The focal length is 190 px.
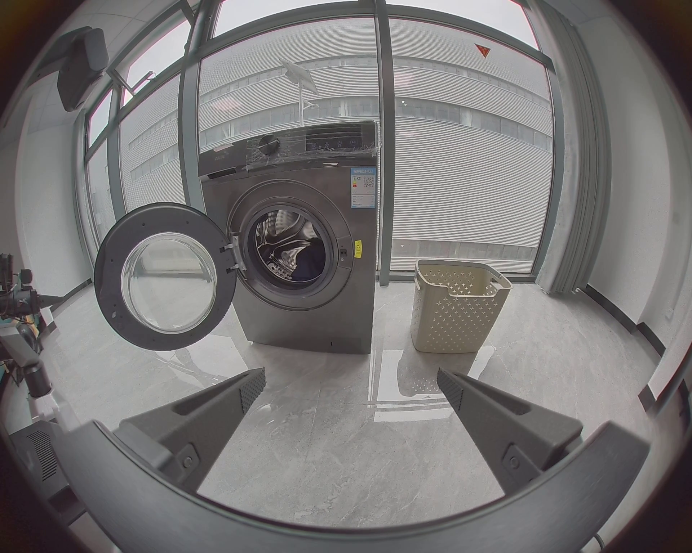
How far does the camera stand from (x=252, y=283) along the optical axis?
0.670 m

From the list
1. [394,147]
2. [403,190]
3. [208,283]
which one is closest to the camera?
[208,283]

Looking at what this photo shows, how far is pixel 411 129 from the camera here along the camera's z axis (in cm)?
91.7

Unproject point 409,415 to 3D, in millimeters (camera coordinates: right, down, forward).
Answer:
(212, 470, 519)

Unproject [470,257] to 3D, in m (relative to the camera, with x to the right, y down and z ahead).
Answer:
(0.964, -0.142, 1.290)

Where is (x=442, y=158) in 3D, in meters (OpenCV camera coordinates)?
(0.602, -0.740, 0.986)

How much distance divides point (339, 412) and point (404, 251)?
3.558 ft

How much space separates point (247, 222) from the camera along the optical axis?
55.8 cm

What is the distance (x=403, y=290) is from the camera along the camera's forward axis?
49.47 inches

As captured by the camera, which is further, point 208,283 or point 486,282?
point 486,282

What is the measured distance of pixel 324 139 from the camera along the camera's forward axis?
422 mm

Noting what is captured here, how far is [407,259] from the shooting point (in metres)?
1.333

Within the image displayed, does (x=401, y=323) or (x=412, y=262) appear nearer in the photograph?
(x=401, y=323)

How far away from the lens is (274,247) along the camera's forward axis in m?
0.657

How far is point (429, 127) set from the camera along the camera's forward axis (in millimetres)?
898

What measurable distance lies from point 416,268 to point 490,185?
97.3 centimetres

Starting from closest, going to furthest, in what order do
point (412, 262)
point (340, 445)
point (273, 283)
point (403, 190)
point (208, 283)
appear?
point (340, 445) → point (208, 283) → point (273, 283) → point (403, 190) → point (412, 262)

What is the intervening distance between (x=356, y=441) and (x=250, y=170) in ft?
2.882

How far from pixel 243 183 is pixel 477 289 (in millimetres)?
1070

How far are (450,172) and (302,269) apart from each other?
109.9 cm

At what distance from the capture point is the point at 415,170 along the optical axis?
3.407 feet

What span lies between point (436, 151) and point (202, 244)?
1307 millimetres

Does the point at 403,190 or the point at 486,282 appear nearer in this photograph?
the point at 486,282
